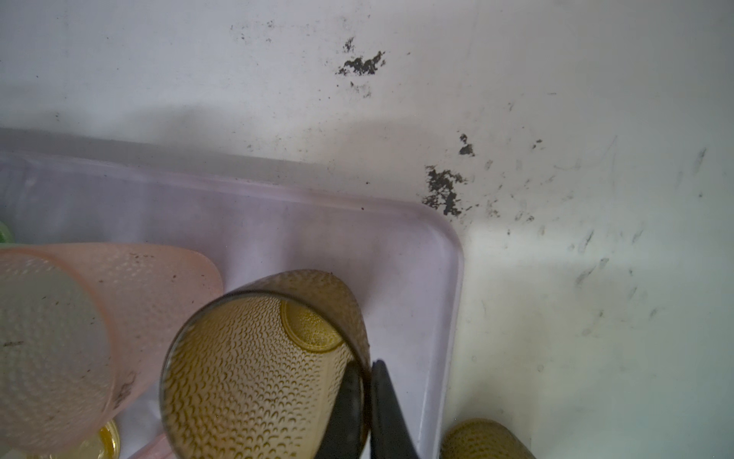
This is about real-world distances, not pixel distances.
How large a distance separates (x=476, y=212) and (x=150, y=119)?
0.717 feet

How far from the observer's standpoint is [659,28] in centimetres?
14.4

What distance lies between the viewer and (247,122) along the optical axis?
0.165 metres

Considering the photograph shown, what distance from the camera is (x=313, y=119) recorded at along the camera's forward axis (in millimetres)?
162

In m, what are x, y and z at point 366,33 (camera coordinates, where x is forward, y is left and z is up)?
(0.157, 0.000, 0.109)

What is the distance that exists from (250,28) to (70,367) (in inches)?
7.78

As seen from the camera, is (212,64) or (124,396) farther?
(212,64)

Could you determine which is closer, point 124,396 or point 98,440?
point 124,396

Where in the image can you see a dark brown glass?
(254, 365)

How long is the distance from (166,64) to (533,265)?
0.261m

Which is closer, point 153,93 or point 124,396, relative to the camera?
point 124,396

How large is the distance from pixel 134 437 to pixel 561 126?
1.121ft

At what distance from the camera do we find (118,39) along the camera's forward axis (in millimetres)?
170

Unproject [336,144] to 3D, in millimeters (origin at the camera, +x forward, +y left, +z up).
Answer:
(162, 19, 47)

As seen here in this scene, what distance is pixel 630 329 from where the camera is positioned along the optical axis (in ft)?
0.500

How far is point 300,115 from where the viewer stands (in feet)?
0.533

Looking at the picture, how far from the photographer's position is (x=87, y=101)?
0.173 m

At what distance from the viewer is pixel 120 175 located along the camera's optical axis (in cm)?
17.0
